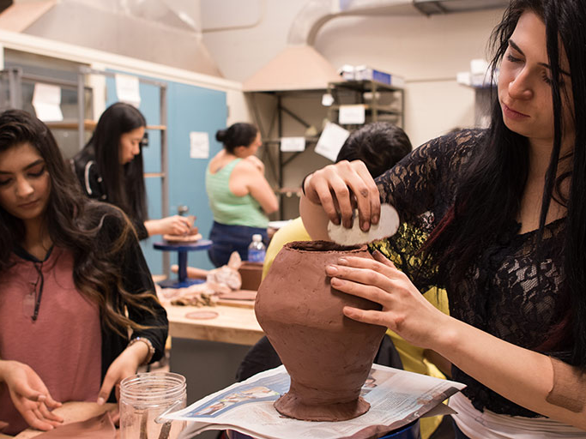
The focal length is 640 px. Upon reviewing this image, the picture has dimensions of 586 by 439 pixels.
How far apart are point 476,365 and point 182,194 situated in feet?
16.3

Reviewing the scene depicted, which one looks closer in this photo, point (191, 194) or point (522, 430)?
point (522, 430)

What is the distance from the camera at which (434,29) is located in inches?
253

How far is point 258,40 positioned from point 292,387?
6497mm

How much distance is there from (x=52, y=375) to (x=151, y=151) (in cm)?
364

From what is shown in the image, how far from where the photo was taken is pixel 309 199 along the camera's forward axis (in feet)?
3.87

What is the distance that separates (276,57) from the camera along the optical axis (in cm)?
669

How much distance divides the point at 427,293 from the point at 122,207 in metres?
1.88

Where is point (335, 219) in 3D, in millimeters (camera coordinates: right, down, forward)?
(72, 1, 1088)

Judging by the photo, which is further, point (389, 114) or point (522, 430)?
point (389, 114)

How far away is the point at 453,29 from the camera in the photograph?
6.33 meters

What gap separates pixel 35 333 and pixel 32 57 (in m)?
3.01

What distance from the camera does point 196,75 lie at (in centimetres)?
603

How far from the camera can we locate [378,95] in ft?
21.6

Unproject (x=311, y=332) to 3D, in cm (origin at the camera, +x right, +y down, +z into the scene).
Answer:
(3, 17, 98)

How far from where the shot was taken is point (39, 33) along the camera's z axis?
458cm

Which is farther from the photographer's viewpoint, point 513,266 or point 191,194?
point 191,194

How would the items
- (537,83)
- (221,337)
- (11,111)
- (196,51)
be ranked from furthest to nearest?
(196,51), (221,337), (11,111), (537,83)

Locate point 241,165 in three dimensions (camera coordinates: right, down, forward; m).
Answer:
(-0.34, -0.36, 4.26)

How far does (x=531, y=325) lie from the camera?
106 cm

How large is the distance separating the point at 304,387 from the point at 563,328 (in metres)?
0.43

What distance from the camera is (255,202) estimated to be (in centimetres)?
437

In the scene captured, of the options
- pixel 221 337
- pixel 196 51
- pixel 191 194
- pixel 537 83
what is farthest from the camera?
pixel 196 51
